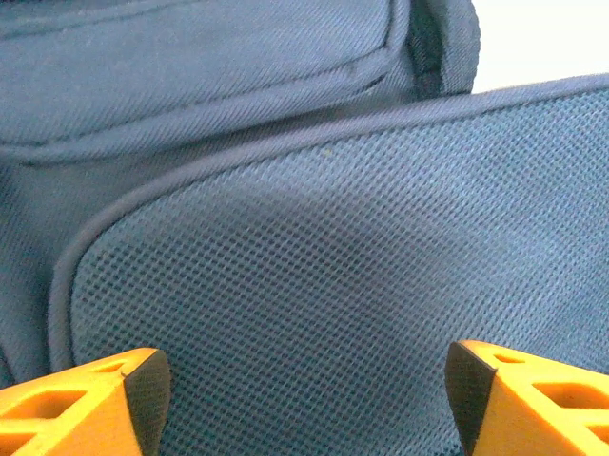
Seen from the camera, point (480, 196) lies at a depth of 0.107 metres.
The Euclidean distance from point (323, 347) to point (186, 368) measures 0.036 metres.
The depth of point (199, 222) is 0.092 metres.
